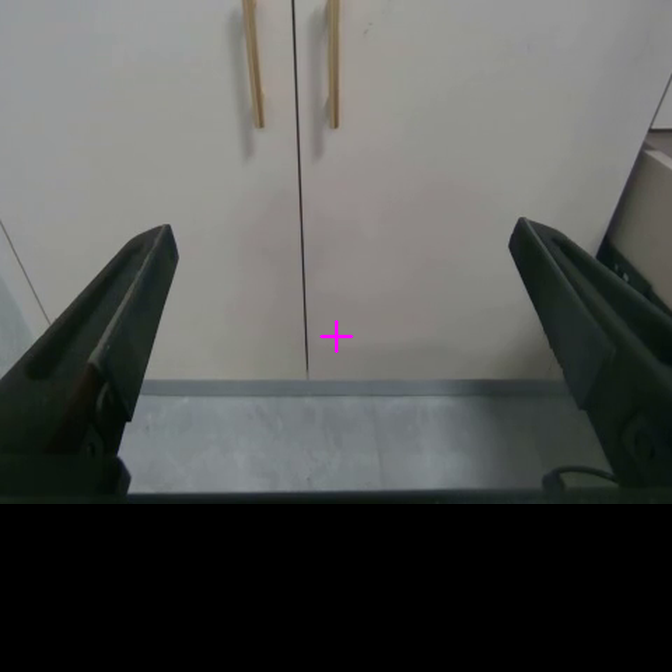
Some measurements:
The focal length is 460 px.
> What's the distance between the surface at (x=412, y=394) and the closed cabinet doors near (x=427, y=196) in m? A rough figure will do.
About 0.48 meters apart.
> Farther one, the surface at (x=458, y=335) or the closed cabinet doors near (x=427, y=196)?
Farther: the surface at (x=458, y=335)
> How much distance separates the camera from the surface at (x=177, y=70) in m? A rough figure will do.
Looks like 0.47 meters.
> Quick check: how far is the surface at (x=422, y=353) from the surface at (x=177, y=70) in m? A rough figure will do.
My estimate is 0.55 meters.
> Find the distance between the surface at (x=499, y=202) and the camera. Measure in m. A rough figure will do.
It's roughly 0.59 meters from the lens.
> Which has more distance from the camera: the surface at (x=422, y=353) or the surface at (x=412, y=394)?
The surface at (x=412, y=394) is the more distant one.
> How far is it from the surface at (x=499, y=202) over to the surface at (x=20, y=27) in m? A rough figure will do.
Roughly 0.57 meters in a straight line.
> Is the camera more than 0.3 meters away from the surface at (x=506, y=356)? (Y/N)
Y
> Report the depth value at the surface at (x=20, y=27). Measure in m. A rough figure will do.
It's 0.44 meters away.
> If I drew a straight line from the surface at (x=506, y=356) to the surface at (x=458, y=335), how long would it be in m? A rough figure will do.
Somewhere around 0.10 meters.
